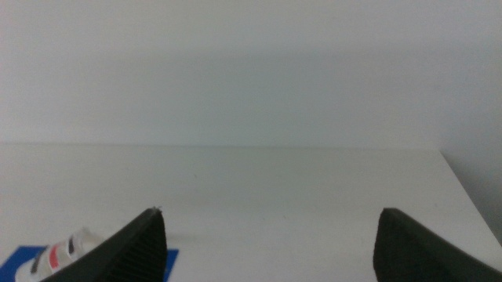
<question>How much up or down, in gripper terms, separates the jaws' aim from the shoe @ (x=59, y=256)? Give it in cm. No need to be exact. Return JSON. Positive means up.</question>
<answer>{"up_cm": -19}</answer>
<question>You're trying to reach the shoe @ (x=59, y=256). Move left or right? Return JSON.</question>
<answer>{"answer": "left"}</answer>
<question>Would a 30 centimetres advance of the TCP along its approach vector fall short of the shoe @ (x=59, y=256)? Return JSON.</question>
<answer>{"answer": false}</answer>
